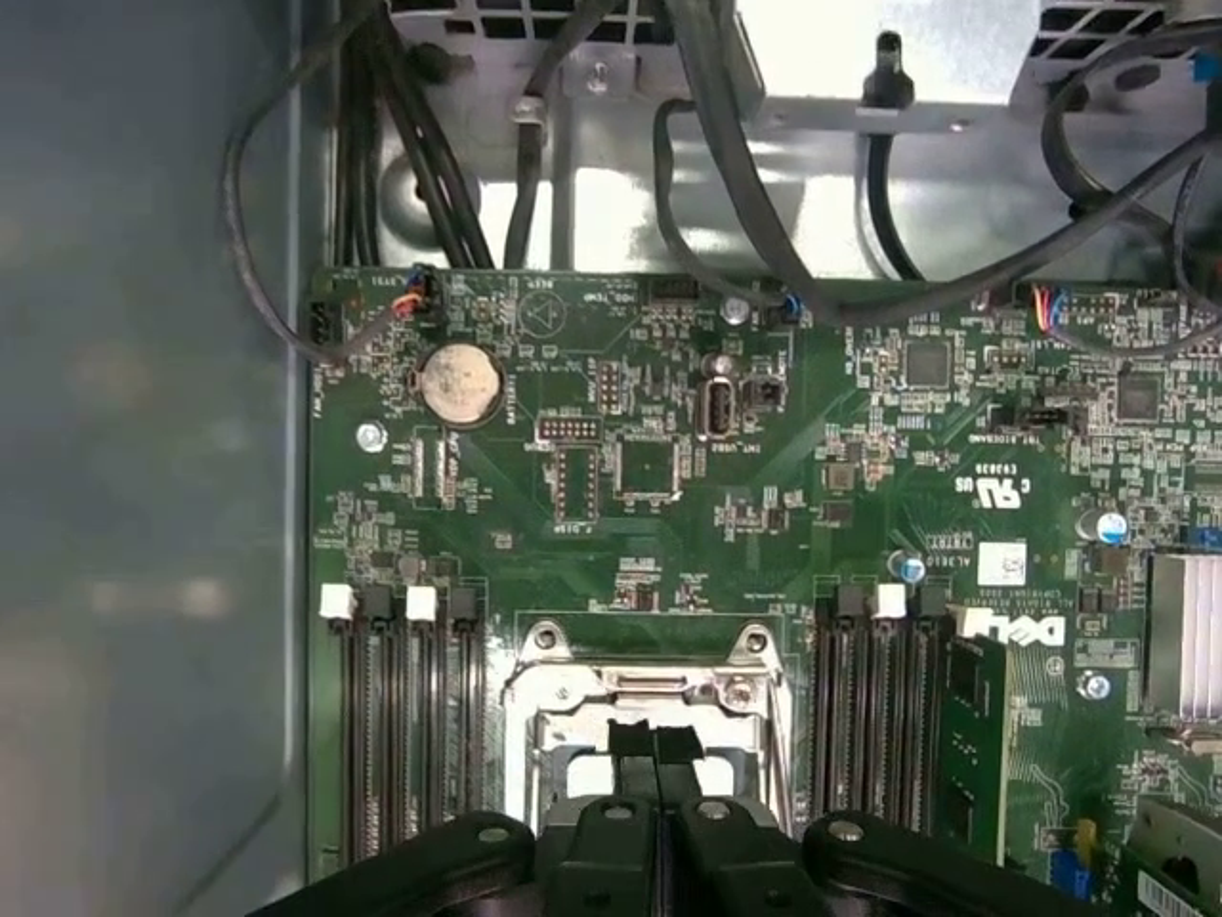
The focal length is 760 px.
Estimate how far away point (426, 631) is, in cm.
19.7
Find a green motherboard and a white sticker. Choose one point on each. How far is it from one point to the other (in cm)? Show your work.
Green motherboard: at (854, 553), depth ≈ 20.3 cm
White sticker: at (1003, 558), depth ≈ 20.4 cm
Difference across the image ≈ 4.1 cm
Depth difference = 20.4 − 20.3 = 0.1 cm
Total distance = √(difference across the image² + depth difference²) = √(4.1² + 0.1²) = 4.1 cm
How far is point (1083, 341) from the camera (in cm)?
20.3
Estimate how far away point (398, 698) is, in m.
0.199
